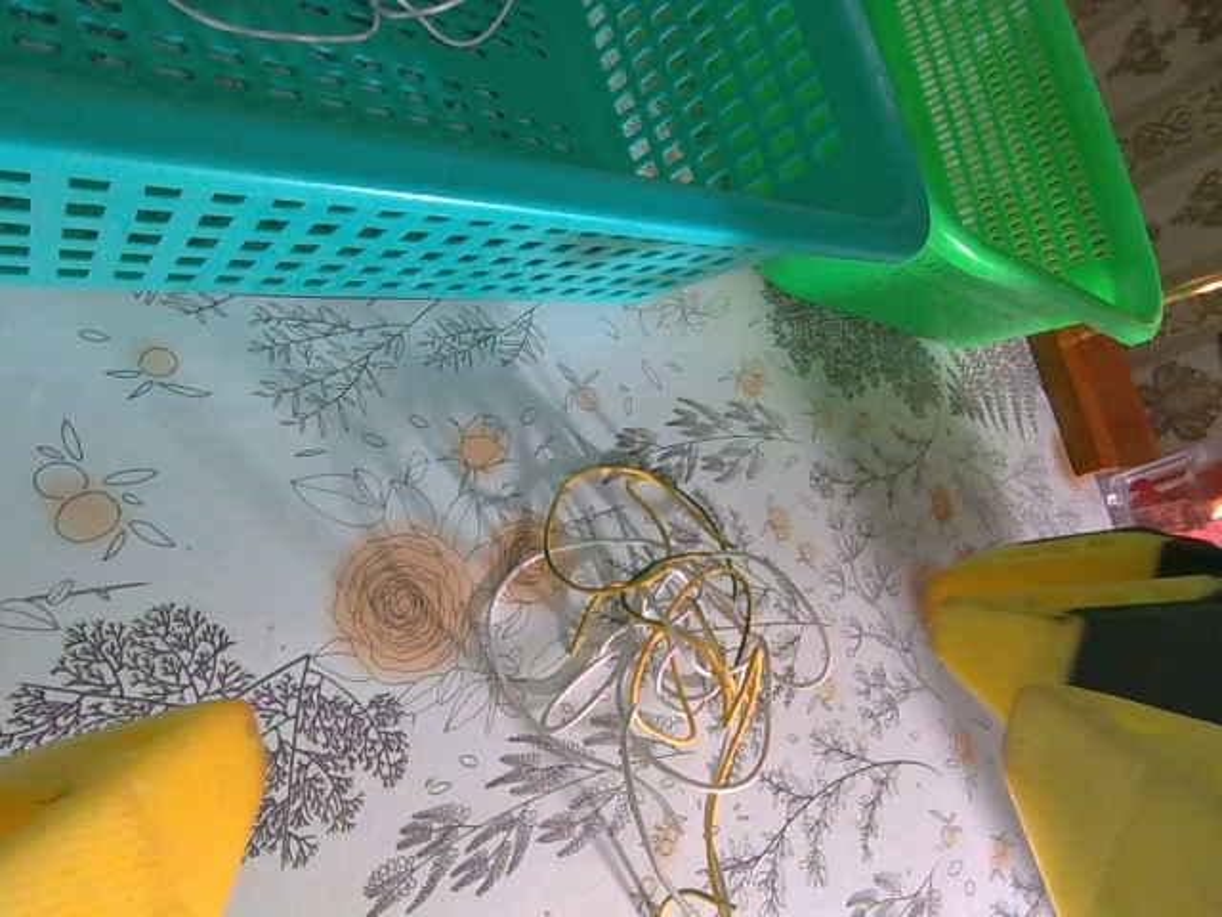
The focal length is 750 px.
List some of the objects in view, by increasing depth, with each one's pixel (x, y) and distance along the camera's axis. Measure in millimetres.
white cable: [611, 660]; 240 mm
tangled yellow white wire: [676, 637]; 257 mm
teal plastic basket: [589, 149]; 300 mm
green plastic basket: [1037, 222]; 441 mm
clear plastic container: [1180, 493]; 482 mm

